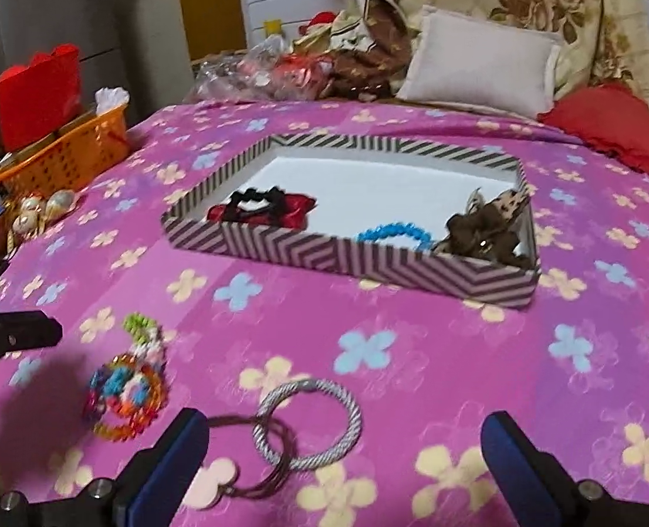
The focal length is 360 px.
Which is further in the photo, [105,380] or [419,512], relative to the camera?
[105,380]

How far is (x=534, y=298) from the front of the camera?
23.9cm

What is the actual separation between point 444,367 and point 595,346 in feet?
0.39

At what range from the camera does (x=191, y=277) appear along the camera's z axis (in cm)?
30.1

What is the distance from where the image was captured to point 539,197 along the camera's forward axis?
14.25 inches

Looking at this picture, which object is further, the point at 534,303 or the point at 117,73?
the point at 117,73

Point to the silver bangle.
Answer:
[307, 425]

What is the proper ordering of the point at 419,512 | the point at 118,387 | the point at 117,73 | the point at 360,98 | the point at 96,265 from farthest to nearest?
the point at 117,73 > the point at 360,98 > the point at 96,265 > the point at 118,387 > the point at 419,512

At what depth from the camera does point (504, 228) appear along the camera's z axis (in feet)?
0.83

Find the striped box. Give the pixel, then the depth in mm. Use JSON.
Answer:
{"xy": [351, 257], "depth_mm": 261}

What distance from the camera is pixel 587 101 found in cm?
59.1

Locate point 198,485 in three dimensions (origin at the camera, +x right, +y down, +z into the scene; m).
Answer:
(-0.067, 0.111, 0.150)

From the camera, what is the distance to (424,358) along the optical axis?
209 mm

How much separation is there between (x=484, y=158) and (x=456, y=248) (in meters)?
0.20

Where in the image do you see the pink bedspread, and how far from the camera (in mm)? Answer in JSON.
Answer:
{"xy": [622, 381], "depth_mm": 168}

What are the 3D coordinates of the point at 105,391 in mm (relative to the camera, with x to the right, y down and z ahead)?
(-153, 82, 203)

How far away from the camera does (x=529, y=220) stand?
0.27 metres

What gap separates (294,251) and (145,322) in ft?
0.42

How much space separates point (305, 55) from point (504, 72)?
23.38 inches

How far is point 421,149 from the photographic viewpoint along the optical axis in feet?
1.35
